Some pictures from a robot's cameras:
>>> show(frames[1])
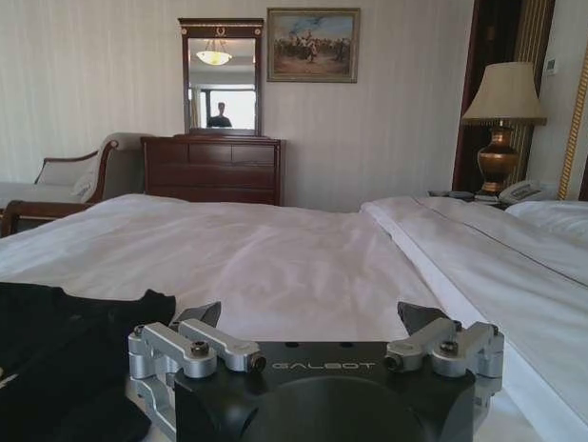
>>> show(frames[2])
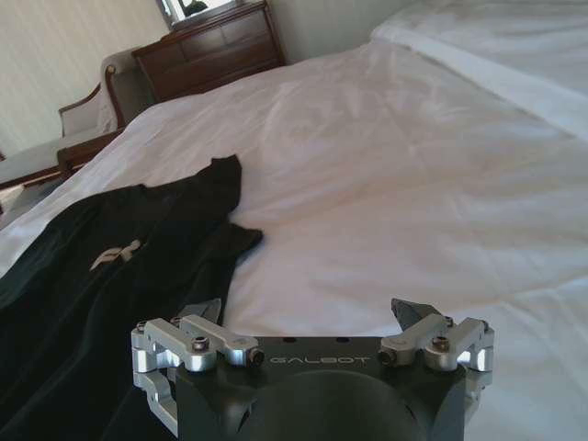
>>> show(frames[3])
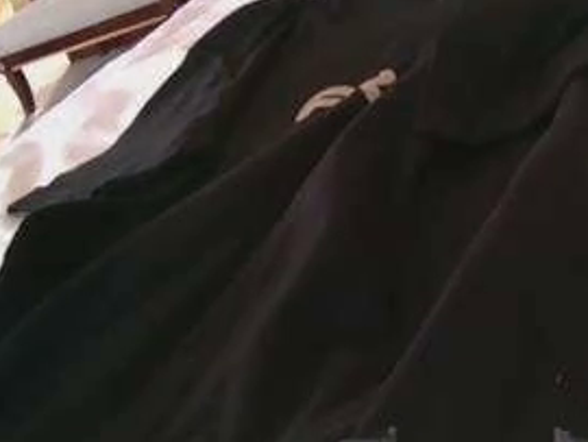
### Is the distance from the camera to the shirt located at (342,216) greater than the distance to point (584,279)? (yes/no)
Yes.

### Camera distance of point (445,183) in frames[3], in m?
Around 0.43 m.

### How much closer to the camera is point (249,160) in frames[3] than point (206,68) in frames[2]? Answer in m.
2.34 m.

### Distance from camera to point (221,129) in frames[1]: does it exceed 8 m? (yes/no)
No.

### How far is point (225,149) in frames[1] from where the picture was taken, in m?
Around 2.99 m.

